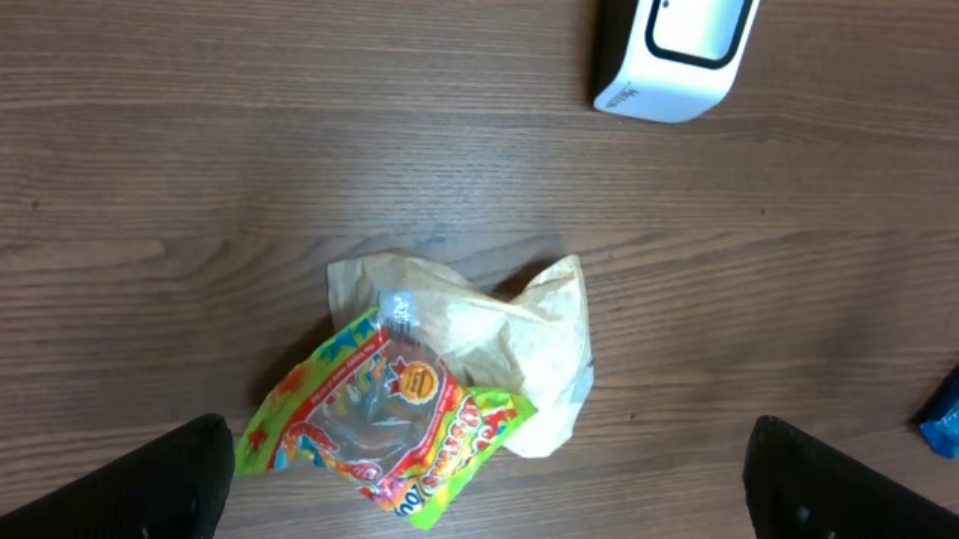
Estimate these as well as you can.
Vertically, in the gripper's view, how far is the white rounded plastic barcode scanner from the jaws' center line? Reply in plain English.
Offset is 7 cm up.
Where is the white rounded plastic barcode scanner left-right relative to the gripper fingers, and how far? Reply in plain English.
About 13 cm to the right.
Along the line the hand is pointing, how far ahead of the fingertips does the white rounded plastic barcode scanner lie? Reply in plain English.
About 29 cm.
